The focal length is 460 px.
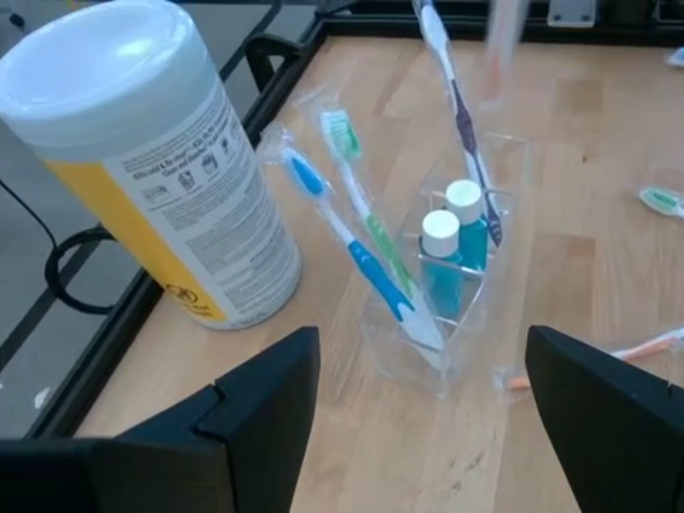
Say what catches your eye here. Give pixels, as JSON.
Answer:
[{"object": "clear container", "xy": [493, 267]}]

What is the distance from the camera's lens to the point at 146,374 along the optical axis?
1.226 ft

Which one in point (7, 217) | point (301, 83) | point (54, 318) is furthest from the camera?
point (7, 217)

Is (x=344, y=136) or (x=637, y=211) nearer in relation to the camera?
(x=344, y=136)

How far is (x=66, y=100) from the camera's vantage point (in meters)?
0.217

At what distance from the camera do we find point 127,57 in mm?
229

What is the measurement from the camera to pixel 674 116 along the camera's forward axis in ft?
1.374

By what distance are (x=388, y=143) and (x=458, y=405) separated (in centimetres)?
27.8

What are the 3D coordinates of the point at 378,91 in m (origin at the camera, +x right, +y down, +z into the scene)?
(0.043, -0.189, 0.531)

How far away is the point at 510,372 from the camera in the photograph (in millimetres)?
312

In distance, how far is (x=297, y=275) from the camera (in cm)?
38.4

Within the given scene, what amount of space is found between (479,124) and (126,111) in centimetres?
35.0

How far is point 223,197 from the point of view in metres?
0.280

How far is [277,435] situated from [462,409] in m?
0.256

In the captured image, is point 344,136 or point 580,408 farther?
point 344,136

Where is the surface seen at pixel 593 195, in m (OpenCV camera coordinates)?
(0.219, -0.053, 0.384)

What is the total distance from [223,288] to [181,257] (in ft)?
0.144

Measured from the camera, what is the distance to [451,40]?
567 mm
